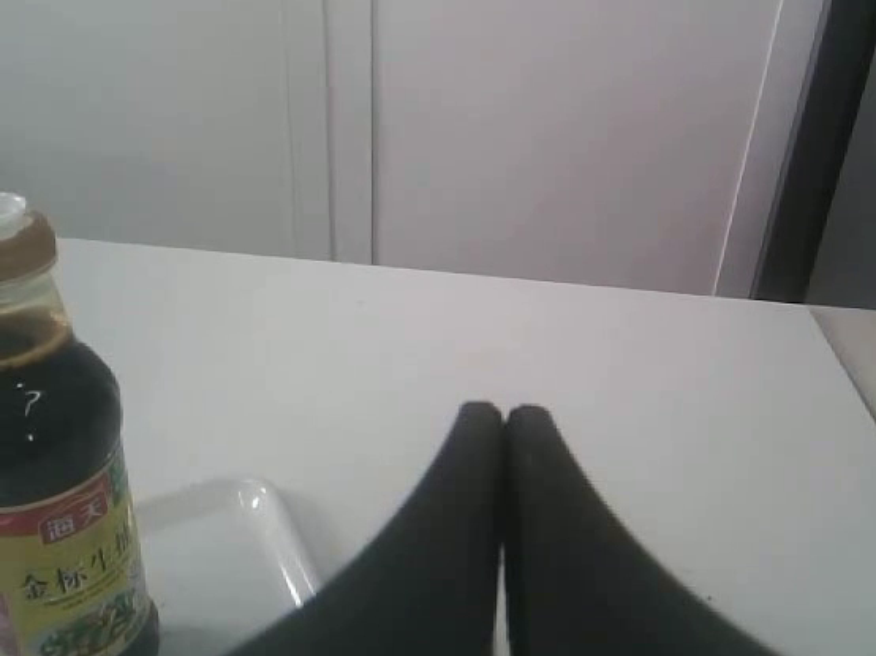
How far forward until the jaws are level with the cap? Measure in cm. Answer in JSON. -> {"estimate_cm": 15.5}
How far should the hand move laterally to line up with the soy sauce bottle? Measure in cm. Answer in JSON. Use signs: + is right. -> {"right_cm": -16.7}
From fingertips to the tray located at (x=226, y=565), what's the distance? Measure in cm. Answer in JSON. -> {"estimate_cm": 36.8}
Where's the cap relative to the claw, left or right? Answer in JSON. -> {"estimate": "left"}
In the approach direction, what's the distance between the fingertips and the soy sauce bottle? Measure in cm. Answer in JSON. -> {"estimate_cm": 14.3}
